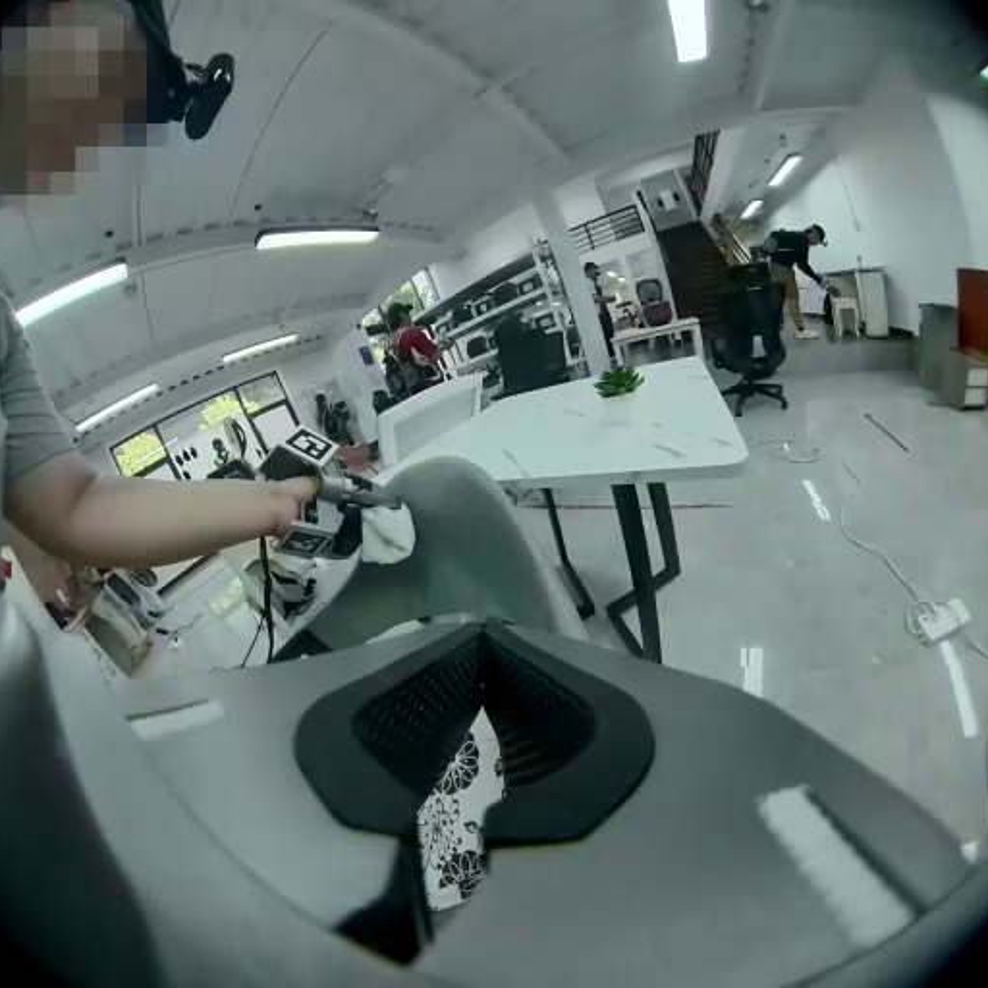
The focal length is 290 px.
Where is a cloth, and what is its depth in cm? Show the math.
Location: (384, 537)
Endpoints: (388, 508), (388, 564)
Span in pixels = 564 - 508 = 56 px
Actual span ≈ 8.0 cm
Distance from the camera = focal length * actual span / span in pixels = 290 * 8.0 / 56 = 41.4 cm
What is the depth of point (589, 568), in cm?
119.9
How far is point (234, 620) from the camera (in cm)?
176.3
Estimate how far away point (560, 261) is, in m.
2.760
